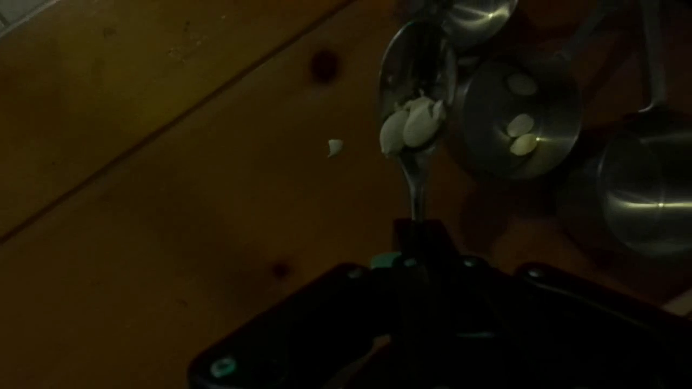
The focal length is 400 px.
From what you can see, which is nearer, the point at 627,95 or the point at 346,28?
the point at 346,28

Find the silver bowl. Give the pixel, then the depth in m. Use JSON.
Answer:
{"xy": [551, 102], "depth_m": 0.241}

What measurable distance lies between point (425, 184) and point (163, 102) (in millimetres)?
150

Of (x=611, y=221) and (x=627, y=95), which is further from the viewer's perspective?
(x=627, y=95)

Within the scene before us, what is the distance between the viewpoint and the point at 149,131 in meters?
0.217

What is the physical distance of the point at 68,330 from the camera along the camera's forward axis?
0.737 feet

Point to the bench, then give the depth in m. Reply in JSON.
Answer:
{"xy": [161, 259], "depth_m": 0.227}

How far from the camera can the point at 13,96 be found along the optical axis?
0.205m

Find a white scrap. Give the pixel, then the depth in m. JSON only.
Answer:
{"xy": [335, 146], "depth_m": 0.234}

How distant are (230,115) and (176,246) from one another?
0.266 ft

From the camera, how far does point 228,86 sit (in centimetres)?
22.1

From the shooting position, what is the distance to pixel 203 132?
0.727 feet

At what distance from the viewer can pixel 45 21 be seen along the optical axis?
0.668 feet

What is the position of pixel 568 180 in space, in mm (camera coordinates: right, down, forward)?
(135, -10, 244)

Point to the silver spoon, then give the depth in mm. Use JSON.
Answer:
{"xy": [416, 70], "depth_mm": 159}

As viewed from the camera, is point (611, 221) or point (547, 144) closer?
point (611, 221)

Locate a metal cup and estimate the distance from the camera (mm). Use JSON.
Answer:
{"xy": [481, 22], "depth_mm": 222}

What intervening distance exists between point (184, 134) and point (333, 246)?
0.107 m

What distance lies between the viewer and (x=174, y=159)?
22.1cm

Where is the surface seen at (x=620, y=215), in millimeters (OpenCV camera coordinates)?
(173, 12, 254)

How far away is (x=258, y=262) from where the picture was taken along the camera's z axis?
0.237 m

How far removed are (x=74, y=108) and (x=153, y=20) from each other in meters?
0.063
